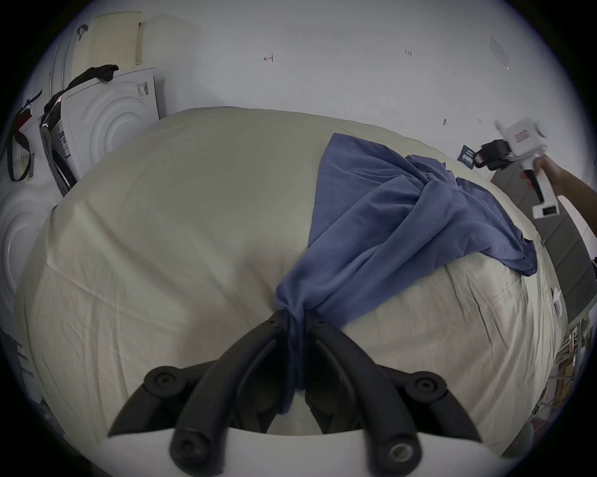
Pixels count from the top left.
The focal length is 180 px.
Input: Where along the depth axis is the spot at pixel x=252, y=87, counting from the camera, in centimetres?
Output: around 62.5 cm
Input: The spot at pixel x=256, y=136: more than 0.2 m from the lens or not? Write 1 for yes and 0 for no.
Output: 1
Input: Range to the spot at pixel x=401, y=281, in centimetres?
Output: around 13.8 cm
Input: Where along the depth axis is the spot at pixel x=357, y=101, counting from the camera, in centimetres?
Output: around 64.8 cm
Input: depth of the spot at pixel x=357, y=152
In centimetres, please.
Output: around 27.5 cm
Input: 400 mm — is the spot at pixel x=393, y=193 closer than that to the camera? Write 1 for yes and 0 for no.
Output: 1
